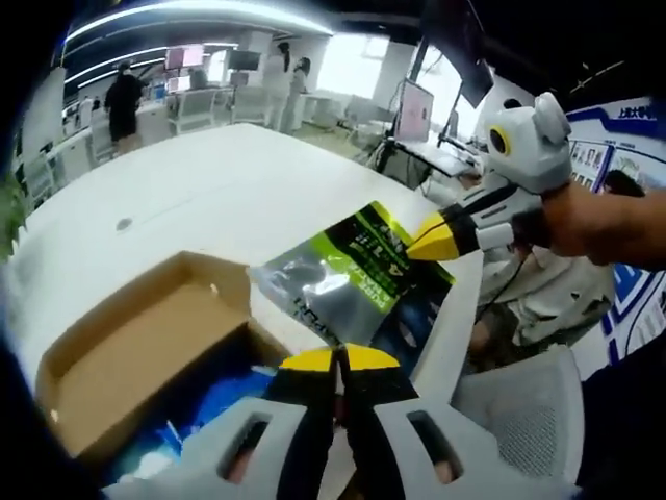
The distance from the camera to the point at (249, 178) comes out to 49 cm.
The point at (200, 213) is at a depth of 35 cm.
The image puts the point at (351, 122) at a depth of 424 cm.
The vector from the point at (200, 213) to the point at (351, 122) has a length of 475 cm.
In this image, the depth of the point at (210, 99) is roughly 167 cm.
